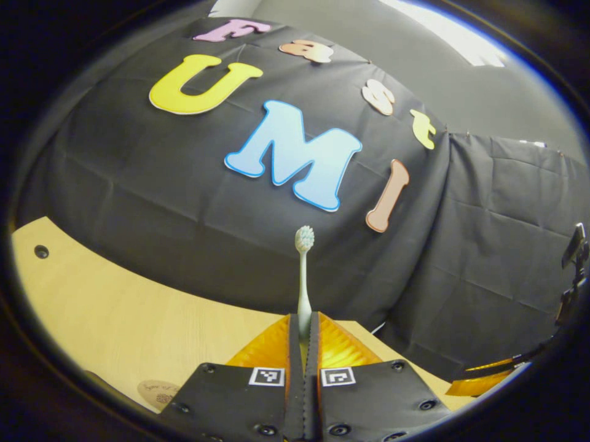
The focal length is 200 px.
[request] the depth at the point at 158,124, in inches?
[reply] 18.0
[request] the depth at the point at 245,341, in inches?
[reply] 15.8
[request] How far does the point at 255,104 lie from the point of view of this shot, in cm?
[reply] 57.4
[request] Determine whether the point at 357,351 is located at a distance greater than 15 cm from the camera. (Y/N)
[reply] N
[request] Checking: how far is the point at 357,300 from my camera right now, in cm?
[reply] 81.7
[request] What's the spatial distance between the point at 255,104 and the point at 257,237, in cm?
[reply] 53.8
